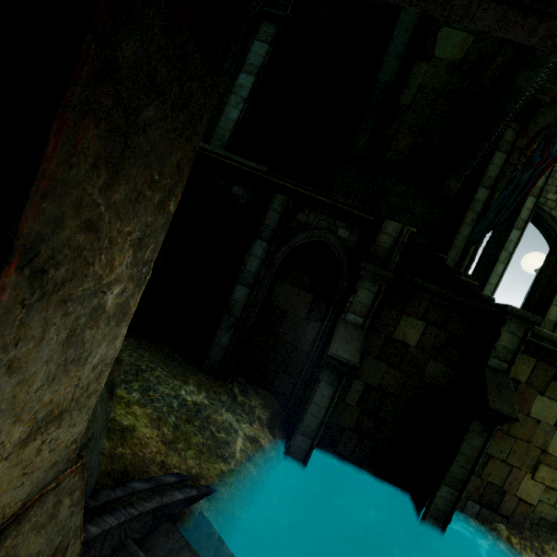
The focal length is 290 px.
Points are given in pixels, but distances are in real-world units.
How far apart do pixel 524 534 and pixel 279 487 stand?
641 cm

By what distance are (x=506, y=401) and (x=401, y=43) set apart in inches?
356

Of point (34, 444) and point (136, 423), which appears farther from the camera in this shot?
point (136, 423)

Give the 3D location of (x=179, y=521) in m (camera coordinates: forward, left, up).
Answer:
(4.37, 1.46, -3.60)

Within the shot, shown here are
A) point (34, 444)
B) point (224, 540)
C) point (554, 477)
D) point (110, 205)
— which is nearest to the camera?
point (110, 205)

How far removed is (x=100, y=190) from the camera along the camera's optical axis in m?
0.85

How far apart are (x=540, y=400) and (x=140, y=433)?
9.08 m

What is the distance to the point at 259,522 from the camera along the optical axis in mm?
5234

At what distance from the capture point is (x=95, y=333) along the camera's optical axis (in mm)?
1101

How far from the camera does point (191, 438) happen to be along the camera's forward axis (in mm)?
5724

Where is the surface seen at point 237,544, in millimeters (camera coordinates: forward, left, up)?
(4682, 658, -4221)

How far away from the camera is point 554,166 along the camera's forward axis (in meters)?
12.5

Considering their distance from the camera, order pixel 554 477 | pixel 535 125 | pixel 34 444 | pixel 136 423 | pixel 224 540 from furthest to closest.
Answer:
pixel 535 125 → pixel 554 477 → pixel 136 423 → pixel 224 540 → pixel 34 444

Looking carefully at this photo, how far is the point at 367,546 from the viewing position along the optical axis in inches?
237

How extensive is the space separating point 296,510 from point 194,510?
7.73ft

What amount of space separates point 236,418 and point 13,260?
280 inches

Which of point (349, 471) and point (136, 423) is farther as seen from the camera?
point (349, 471)

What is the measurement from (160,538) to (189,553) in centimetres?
42

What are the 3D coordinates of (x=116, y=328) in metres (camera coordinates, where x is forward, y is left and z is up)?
(1.22, 0.67, -0.21)

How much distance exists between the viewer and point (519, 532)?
285 inches

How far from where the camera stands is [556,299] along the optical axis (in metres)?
9.04

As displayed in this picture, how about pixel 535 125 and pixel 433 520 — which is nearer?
pixel 433 520

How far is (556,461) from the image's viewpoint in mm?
7187
